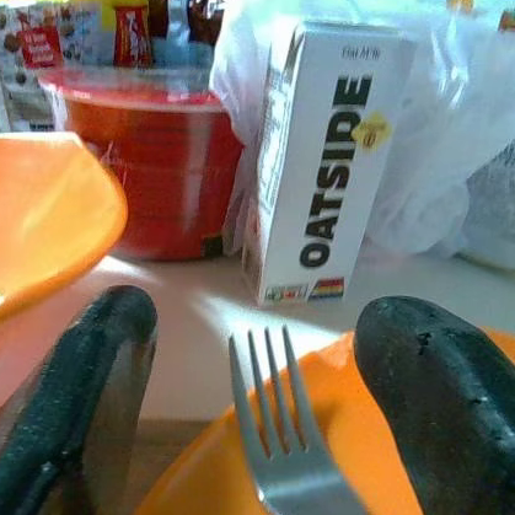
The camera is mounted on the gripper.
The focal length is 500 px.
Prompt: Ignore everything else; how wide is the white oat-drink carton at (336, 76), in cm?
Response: 5.1

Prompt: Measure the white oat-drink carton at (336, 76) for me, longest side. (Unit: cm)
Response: 11.6

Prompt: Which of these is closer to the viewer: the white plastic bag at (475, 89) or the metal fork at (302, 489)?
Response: metal fork

